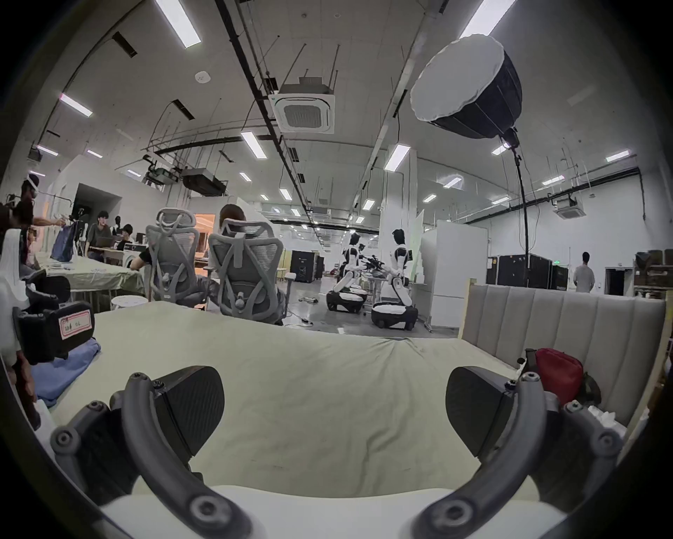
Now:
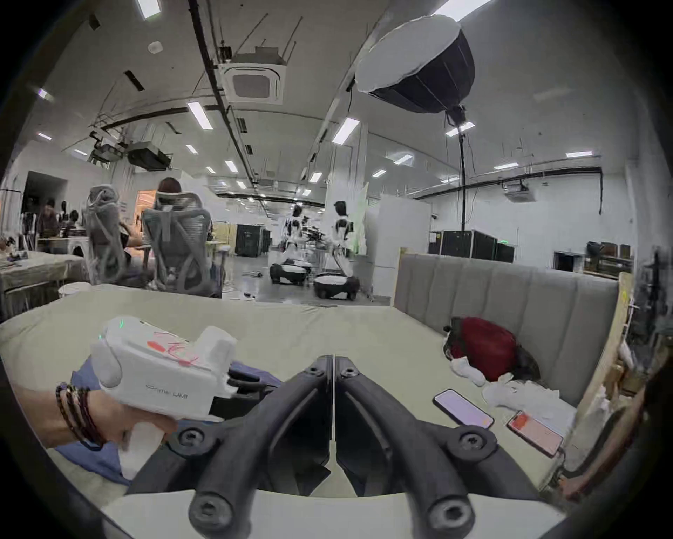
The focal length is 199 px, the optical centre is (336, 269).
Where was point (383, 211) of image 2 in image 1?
[440, 238]
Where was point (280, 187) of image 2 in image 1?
[333, 215]
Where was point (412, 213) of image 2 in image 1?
[469, 239]
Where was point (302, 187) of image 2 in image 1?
[354, 214]
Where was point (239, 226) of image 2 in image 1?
[294, 252]
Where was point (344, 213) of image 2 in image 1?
[402, 241]
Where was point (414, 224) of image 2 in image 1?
[472, 251]
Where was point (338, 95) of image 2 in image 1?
[385, 122]
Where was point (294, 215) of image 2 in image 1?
[351, 243]
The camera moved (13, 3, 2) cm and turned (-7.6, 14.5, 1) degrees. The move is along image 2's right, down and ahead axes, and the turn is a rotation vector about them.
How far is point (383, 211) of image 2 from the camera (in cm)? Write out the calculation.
Same point in image 1: (440, 238)
Lens distortion: too large to triangulate
Estimated depth ≈ 305.6 cm
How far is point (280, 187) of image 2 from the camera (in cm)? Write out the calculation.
Same point in image 1: (333, 215)
Lens distortion: small
With the camera's turn undone = (333, 215) rotated by (7.6, -14.5, -1) degrees = (279, 183)
Disparity in y = 183 − 187 = -4 px, too small to triangulate
Estimated depth ≈ 790.8 cm
